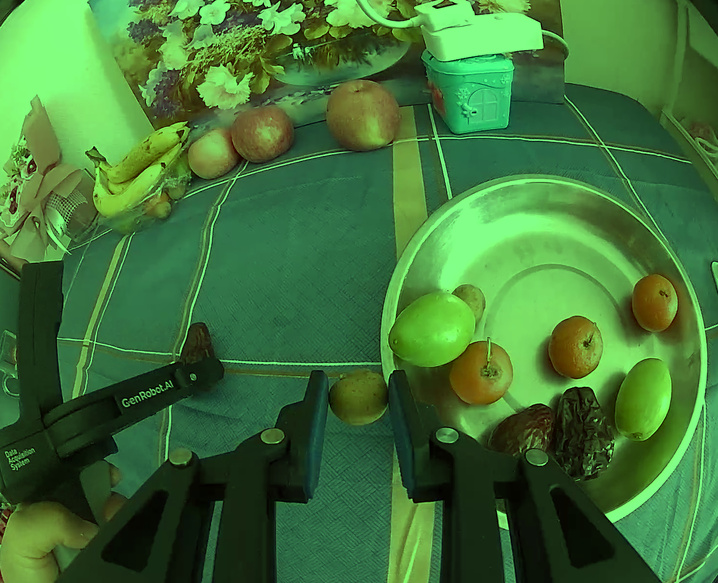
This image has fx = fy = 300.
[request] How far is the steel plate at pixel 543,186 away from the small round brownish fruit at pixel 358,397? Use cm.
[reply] 19.4
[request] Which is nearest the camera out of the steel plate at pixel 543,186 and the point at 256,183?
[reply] steel plate at pixel 543,186
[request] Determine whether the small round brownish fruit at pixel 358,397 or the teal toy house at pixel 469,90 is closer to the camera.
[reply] small round brownish fruit
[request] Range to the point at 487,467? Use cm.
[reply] 6.2
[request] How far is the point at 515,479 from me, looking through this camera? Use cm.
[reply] 6.2
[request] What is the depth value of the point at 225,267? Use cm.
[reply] 26.4
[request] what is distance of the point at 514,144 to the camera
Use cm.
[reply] 24.5
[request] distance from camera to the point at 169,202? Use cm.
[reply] 34.9
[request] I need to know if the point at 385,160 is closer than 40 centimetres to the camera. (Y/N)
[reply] Y
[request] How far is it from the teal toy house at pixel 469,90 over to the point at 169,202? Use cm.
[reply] 39.3
